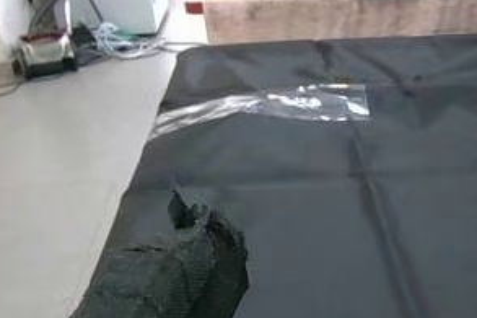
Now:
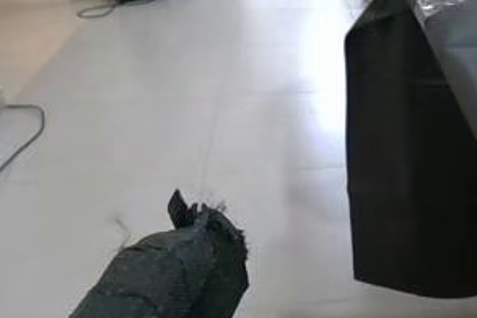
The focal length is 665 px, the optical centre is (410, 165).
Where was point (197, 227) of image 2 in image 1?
on the gripper
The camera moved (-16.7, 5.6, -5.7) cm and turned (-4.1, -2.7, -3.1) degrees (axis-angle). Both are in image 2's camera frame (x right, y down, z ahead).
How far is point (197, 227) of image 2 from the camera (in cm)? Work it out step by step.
Match in image 1: it moves with the camera, so can't triangulate
Depth by eye ≈ 9.5 cm
